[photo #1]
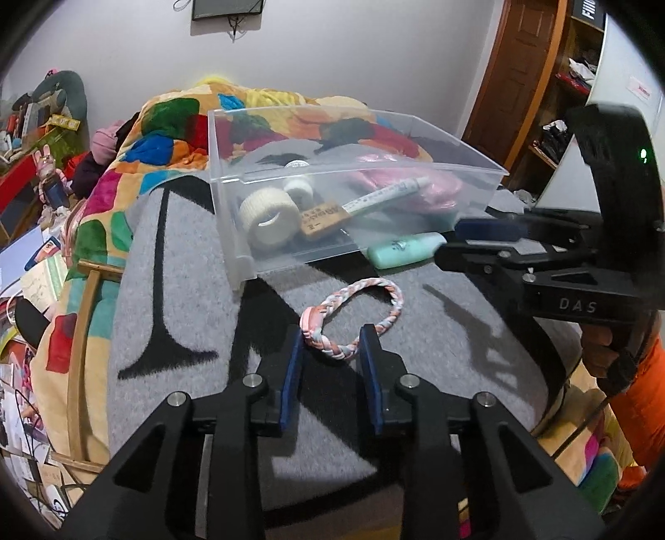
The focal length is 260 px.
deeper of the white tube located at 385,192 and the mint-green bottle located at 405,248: mint-green bottle
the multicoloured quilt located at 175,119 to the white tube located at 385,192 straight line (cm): 61.5
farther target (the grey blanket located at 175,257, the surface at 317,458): grey blanket located at 175,257
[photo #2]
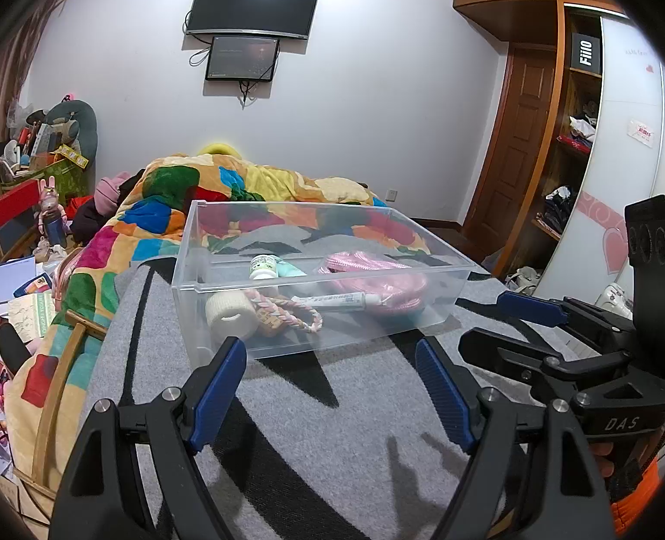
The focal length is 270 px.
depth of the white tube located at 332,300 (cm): 17.2
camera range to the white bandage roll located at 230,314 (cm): 14.6
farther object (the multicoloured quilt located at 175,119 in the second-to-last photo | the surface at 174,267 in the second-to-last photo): multicoloured quilt located at 175,119 in the second-to-last photo
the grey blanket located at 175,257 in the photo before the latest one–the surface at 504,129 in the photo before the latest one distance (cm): 233.0
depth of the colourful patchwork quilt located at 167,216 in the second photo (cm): 54.7
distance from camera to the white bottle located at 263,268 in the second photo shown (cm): 23.9
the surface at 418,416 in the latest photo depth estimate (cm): 16.2
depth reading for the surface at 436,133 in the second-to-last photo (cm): 26.0
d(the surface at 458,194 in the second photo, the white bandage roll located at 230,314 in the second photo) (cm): 257.5
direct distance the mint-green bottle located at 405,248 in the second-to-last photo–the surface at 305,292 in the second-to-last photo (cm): 7.7
